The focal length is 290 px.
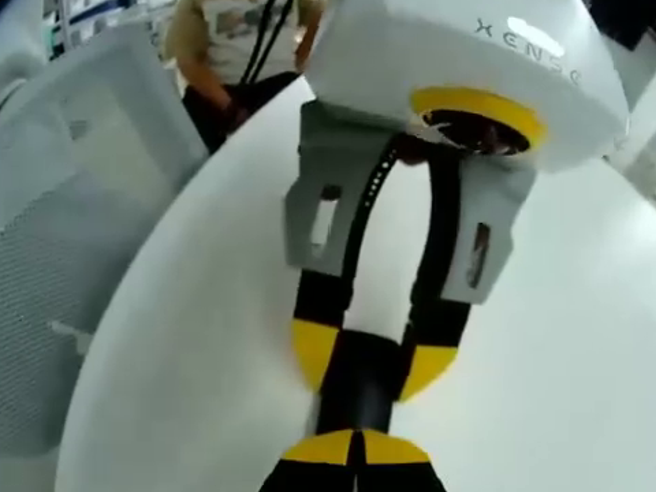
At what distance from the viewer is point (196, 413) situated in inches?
5.11

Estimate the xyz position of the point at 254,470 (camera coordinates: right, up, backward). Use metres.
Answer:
(-0.043, -0.117, -0.115)

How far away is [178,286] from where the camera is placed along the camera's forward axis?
0.564 ft

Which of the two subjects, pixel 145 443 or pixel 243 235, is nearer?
pixel 145 443

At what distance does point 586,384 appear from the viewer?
150 mm

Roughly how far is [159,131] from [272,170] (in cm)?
11.4

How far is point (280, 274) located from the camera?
0.18 m

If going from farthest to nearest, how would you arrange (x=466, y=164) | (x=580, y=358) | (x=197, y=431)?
(x=580, y=358) → (x=197, y=431) → (x=466, y=164)

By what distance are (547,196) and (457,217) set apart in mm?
287

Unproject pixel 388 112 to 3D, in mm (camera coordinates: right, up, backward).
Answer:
(15, 36, -69)

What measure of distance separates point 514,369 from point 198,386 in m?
0.21

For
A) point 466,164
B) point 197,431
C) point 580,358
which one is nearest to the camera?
point 466,164

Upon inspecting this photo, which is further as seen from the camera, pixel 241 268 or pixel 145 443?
pixel 241 268

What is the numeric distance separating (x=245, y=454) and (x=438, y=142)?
172 mm

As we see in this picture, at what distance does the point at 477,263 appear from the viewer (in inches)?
4.27

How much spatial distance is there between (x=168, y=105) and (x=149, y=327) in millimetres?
184

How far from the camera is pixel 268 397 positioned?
0.14 meters

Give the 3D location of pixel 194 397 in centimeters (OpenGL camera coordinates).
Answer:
(-7.8, -8.2, -13.5)

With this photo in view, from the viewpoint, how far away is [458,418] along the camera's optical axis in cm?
13.8

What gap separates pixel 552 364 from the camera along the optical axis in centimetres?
16.0

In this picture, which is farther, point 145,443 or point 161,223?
point 161,223

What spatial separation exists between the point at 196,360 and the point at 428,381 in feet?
0.43

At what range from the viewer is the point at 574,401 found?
0.466 ft
